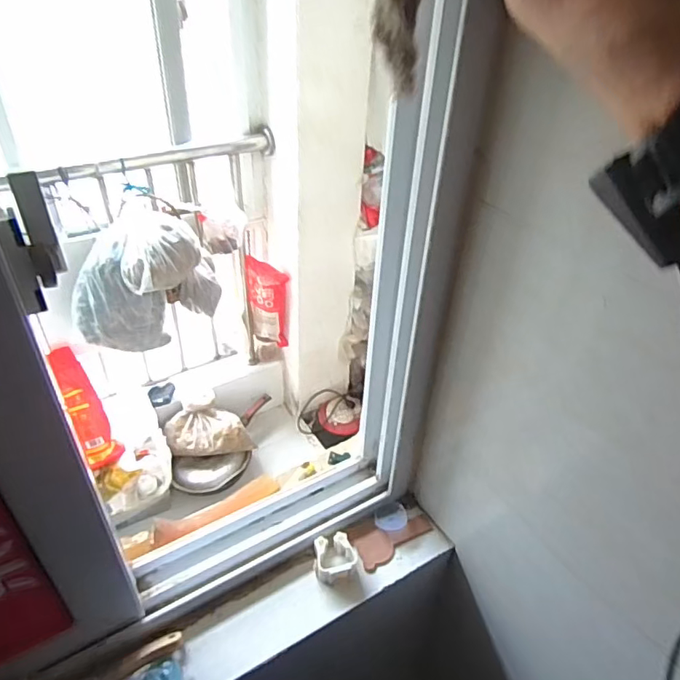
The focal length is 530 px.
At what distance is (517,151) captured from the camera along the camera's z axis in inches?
16.99

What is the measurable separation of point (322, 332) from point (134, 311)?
800 millimetres

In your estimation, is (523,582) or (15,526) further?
(523,582)

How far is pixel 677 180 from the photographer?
0.813ft

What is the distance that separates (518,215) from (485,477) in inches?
12.32

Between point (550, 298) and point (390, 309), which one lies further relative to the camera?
point (390, 309)

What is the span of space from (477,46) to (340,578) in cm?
59.2

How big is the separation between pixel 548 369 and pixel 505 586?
32.0 centimetres

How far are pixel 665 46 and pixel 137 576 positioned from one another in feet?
2.31

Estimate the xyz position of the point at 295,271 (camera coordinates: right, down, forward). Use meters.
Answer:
(-0.154, -0.243, 1.875)

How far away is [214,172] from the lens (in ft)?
5.43

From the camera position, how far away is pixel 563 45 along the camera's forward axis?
0.28 m

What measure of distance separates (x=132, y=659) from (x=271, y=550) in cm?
19.4

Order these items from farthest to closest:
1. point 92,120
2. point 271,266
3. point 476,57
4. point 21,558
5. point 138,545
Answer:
point 271,266, point 92,120, point 138,545, point 21,558, point 476,57

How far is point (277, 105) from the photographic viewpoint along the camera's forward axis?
62.09 inches

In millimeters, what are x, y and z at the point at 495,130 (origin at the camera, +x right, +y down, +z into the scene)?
(129, -173, 441)

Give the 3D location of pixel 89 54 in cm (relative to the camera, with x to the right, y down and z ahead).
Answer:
(-66.6, -76.0, 141.3)

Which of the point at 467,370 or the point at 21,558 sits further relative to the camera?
the point at 467,370

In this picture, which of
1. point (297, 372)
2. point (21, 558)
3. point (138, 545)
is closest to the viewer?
point (21, 558)

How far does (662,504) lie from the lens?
1.385ft

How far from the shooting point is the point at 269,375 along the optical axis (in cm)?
224.3

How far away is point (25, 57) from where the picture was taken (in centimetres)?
133.5

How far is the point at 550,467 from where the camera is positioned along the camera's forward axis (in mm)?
531
